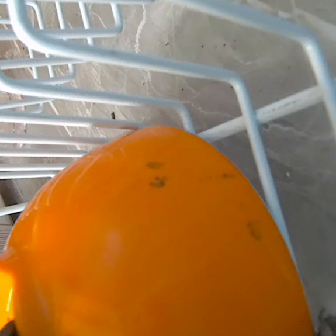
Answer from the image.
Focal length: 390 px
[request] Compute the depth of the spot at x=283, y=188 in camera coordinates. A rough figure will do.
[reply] Approx. 137 mm.
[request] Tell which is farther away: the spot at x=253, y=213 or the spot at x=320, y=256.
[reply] The spot at x=320, y=256.
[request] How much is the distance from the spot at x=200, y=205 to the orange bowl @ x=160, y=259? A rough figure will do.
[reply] Approx. 16 mm.
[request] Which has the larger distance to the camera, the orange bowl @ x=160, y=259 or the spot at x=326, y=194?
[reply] The spot at x=326, y=194.
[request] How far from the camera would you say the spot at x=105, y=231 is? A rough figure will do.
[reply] Approx. 91 mm.
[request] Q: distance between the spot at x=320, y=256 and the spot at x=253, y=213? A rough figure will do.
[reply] Approx. 45 mm.
